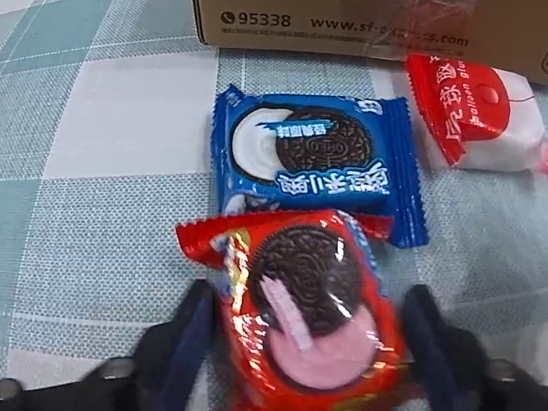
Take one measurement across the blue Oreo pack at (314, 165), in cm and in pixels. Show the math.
Real span ≈ 7.1 cm
Endpoints: (212, 158), (417, 173)
Span in pixels = √((417 - 212)² + (173 - 158)²) = 206 px
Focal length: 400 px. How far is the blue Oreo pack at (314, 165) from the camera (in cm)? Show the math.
Depth = focal length × real span / span in pixels = 400 × 7.1 / 206 = 13.8 cm
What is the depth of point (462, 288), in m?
0.136
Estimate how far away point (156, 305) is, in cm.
12.5
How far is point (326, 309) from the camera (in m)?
0.099
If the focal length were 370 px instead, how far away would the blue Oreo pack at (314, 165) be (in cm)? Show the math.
Depth = focal length × real span / span in pixels = 370 × 7.1 / 206 = 12.8 cm
